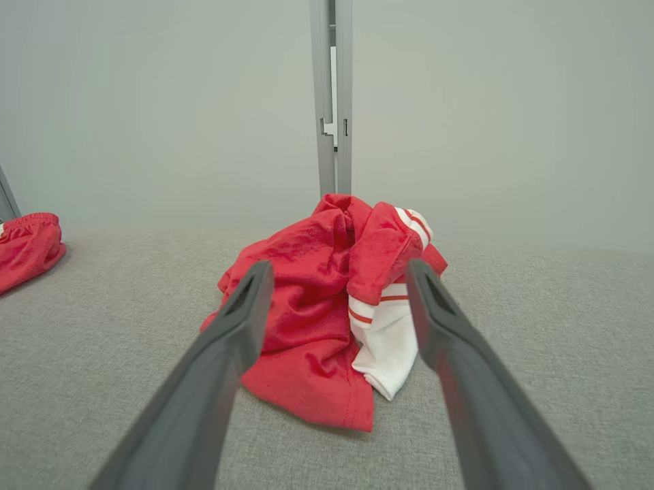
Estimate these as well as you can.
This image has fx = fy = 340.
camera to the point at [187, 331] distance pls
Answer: about 310 mm
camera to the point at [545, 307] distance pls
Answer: about 329 mm
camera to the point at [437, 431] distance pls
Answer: about 221 mm
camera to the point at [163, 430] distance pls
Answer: about 58 mm
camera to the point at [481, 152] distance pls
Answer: about 696 mm
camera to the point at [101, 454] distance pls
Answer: about 218 mm
